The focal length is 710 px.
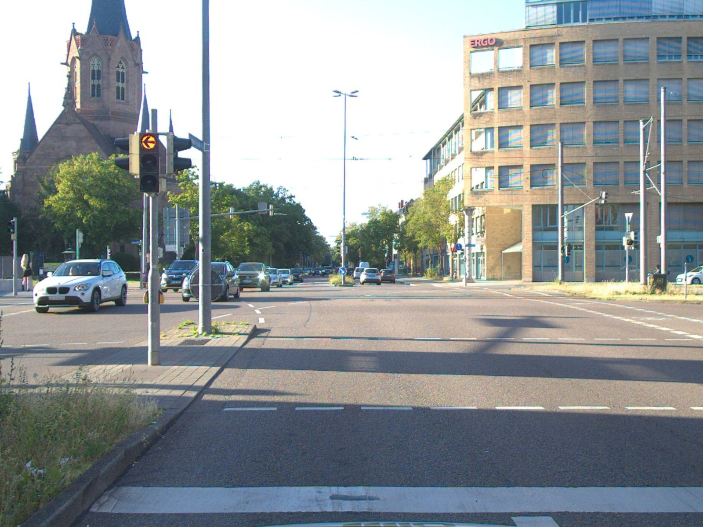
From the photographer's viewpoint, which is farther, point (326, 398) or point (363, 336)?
point (363, 336)

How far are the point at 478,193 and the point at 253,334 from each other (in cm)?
5499

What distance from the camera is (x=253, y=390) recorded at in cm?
834

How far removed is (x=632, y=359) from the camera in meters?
10.8

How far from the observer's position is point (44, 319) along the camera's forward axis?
1937cm

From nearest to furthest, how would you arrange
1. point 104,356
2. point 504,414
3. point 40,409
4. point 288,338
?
1. point 40,409
2. point 504,414
3. point 104,356
4. point 288,338

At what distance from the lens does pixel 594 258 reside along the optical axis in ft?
210

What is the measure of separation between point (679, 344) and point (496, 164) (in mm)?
54864

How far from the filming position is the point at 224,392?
8.31m

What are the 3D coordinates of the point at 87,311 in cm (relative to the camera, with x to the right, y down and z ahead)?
(-821, 141, 2218)

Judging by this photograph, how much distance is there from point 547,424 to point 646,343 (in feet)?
22.8

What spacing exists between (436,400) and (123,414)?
3.31 m

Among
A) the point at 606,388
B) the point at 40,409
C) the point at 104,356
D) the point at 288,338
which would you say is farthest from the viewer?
the point at 288,338

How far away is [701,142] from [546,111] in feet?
45.4

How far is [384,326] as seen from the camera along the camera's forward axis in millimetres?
15822

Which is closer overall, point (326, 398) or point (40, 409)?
point (40, 409)

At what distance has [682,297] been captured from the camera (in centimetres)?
2521

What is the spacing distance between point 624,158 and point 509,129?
1054cm

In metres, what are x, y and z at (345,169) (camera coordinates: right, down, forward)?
(-0.50, -7.09, 55.98)

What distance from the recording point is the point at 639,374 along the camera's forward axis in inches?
374

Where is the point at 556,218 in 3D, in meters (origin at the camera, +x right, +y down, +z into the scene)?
(18.93, -3.98, 65.08)

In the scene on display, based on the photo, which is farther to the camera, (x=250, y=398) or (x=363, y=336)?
(x=363, y=336)

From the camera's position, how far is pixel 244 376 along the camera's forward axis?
372 inches
